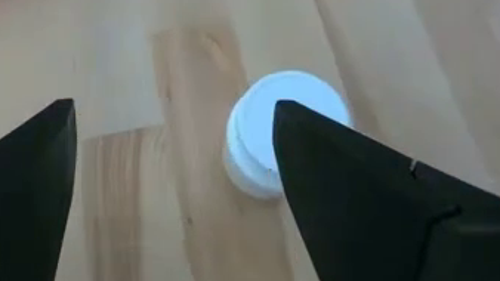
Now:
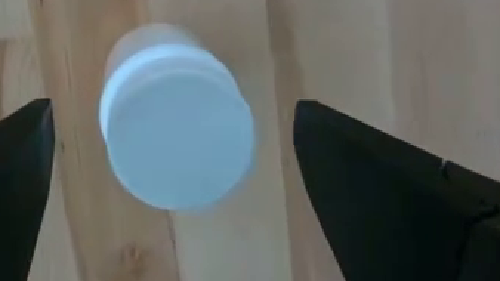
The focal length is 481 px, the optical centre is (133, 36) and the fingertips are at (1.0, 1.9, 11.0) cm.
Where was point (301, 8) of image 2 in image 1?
[377, 95]
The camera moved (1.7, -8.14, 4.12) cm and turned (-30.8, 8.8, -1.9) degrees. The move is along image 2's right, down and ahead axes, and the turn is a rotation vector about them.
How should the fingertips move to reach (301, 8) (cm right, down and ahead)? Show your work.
Same point in image 1: (377, 95)
Lens distortion: small
Corrected for the turn = (377, 95) rotated by (30.8, -8.8, 1.9) degrees = (306, -164)
Disparity in y = -164 - 8 = -172 px
Pixels from centre = -164 - 36 = -200 px
Depth = (focal length · move down - pixels from centre · move ahead) / disparity = (481 · (-8.14) - (-200) · 4.12) / (-172) = (-3915.34 - (-824)) / (-172) = -3091.34 / (-172) = 18.0 cm
Right of the camera = (x - centre x) · depth / focal length = (301 - 133) · 18.0 / 481 = 6.3 cm
Down from the camera = (y - centre y) · depth / focal length = (8 - 36) · 18.0 / 481 = -1.0 cm
From the fingertips = (right, down, depth) - fingertips = (6.3, -1.0, 18.0) - (1.0, 1.9, 11.0) = (5.3, -2.9, 7.0) cm
Between the fingers? no
